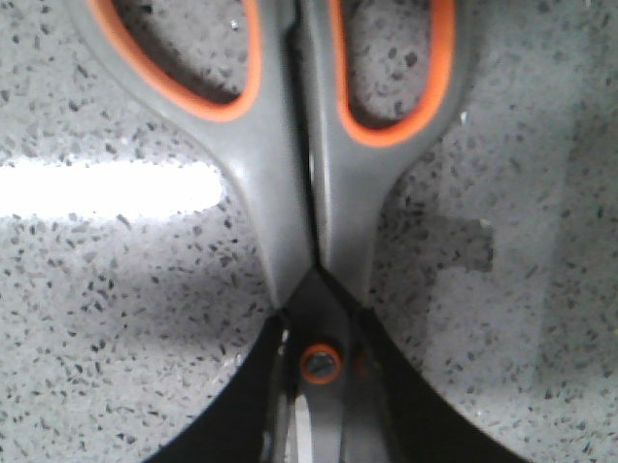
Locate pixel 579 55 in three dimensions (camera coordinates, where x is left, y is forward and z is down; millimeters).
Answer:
(-61, 106, -39)

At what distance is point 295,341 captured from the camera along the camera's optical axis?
0.106 m

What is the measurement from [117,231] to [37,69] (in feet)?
0.127

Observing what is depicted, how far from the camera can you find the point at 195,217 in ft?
0.374

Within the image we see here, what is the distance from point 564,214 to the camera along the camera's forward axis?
0.118 m

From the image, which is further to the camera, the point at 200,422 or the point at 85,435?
the point at 85,435

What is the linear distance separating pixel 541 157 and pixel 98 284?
11.1cm

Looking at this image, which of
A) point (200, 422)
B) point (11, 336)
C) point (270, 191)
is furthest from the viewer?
point (11, 336)

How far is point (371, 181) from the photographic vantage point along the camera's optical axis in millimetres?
100

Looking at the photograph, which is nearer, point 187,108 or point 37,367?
point 187,108

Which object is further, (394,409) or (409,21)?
(409,21)

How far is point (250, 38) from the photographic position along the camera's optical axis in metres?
0.090

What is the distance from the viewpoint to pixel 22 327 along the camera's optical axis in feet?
0.396

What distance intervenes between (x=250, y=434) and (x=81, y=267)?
69 mm

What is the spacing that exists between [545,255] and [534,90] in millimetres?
41

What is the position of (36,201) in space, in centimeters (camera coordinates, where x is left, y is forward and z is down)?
(6.3, 11.1, -0.7)

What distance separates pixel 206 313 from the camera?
122mm

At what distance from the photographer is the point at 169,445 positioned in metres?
0.068

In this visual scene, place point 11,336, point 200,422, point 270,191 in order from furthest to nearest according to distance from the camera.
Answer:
point 11,336 → point 270,191 → point 200,422

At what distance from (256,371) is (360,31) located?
7.2 cm

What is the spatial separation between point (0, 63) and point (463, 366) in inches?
5.21

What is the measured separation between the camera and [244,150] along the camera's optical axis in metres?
0.095

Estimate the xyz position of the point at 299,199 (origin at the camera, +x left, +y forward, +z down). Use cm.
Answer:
(0.2, 10.0, -0.7)
